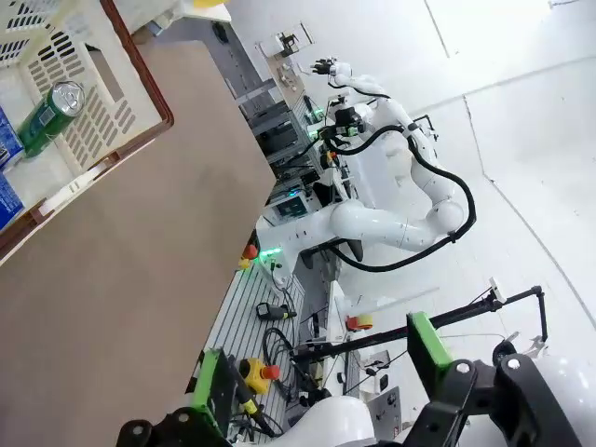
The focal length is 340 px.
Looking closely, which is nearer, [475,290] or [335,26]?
[475,290]

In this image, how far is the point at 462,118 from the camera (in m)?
3.842

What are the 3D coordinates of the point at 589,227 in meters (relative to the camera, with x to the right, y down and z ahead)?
(2.981, -0.014, 2.515)

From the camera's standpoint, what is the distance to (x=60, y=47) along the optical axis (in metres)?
0.314

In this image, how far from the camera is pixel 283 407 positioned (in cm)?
86.9

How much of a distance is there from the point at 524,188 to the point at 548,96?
4.258 ft

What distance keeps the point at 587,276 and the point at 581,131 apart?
95.64 inches

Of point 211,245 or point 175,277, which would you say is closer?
point 175,277

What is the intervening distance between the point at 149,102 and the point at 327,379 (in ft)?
3.374

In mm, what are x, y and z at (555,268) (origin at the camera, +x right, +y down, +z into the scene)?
(2382, 366, 2466)

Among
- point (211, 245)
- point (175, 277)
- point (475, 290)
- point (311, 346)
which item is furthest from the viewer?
point (475, 290)

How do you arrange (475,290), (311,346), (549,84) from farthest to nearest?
(549,84), (475,290), (311,346)

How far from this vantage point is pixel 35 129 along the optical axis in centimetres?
29.2

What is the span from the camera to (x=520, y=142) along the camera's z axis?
3768 millimetres

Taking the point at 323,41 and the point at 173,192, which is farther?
the point at 323,41

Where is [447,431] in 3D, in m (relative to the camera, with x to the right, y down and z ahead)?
(0.038, 0.052, 0.070)

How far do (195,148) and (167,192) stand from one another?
15.8cm

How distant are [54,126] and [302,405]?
38.18 inches

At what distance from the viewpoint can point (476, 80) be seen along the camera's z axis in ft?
11.495

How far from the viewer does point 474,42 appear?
10.527 ft

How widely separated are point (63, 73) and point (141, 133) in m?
0.166

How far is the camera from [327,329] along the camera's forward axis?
1.238 metres

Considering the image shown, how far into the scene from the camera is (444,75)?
11.766ft
